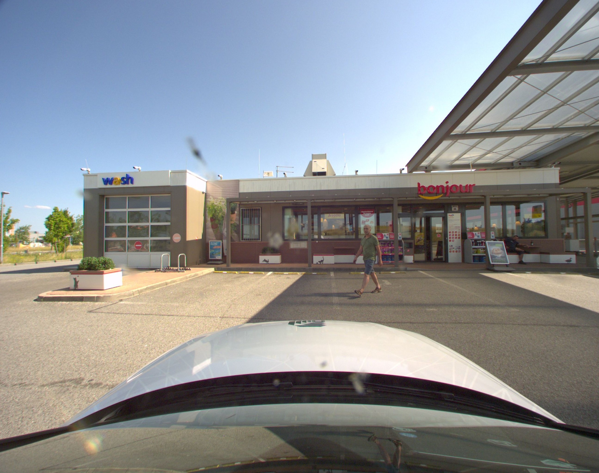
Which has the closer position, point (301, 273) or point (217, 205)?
point (301, 273)

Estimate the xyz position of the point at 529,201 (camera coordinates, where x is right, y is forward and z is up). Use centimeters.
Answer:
(1057, 1048, 157)

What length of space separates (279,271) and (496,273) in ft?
26.1

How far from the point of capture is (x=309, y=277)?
8104 millimetres

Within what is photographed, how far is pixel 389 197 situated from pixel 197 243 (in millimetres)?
9278

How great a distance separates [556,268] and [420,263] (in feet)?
15.5

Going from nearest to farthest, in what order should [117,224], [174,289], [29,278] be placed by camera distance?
[174,289] < [29,278] < [117,224]

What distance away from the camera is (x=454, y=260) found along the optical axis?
10.7 meters

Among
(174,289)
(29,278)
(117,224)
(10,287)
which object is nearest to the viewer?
(174,289)

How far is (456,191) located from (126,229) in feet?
52.2

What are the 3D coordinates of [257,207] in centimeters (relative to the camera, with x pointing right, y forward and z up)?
(-243, 1166, 143)

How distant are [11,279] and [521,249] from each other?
67.7 feet

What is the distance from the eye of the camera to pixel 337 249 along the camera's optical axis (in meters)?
11.2

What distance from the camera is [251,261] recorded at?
11627 millimetres

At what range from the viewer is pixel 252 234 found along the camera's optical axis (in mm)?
11715

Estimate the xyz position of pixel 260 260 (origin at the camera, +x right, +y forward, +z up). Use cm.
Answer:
(-213, 1110, -123)

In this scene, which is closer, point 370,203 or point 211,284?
point 211,284

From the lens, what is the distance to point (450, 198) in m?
10.8

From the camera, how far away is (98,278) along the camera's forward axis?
5796 millimetres

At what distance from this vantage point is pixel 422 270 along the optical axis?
29.1ft

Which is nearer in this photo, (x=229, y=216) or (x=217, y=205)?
(x=229, y=216)

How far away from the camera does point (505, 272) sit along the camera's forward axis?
8260 millimetres

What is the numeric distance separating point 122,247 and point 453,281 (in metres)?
15.9
